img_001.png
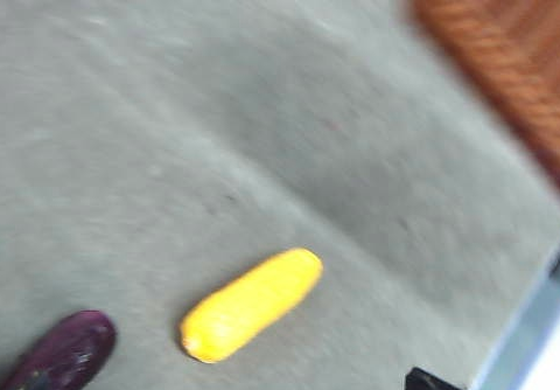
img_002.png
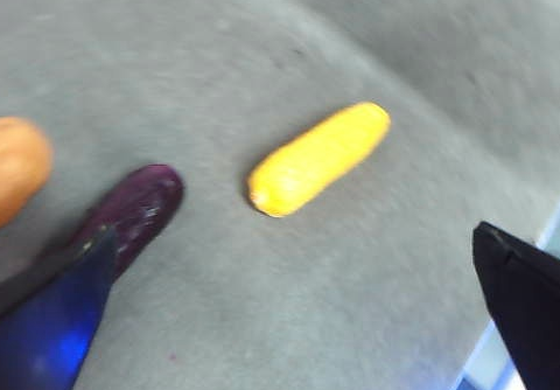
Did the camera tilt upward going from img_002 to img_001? Yes
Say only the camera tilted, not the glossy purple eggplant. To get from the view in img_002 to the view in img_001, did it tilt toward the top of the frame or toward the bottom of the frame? Toward the top of the frame
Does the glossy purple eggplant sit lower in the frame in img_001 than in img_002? Yes
